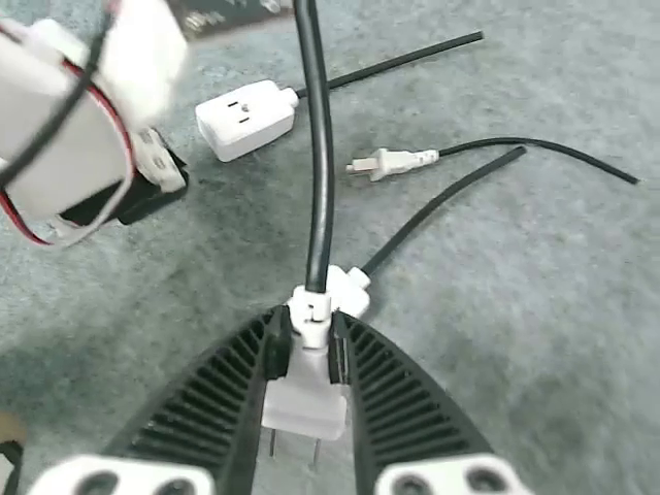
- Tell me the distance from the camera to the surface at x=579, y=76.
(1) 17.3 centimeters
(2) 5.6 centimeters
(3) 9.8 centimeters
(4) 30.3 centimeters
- (4)
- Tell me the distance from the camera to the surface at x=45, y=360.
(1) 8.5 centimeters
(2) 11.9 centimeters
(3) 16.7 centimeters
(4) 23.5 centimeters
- (4)
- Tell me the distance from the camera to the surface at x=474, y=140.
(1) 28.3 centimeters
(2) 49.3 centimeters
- (1)
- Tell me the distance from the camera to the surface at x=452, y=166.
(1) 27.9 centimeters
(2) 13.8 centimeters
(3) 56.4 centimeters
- (1)
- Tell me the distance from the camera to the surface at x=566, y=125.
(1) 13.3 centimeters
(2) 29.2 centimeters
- (2)
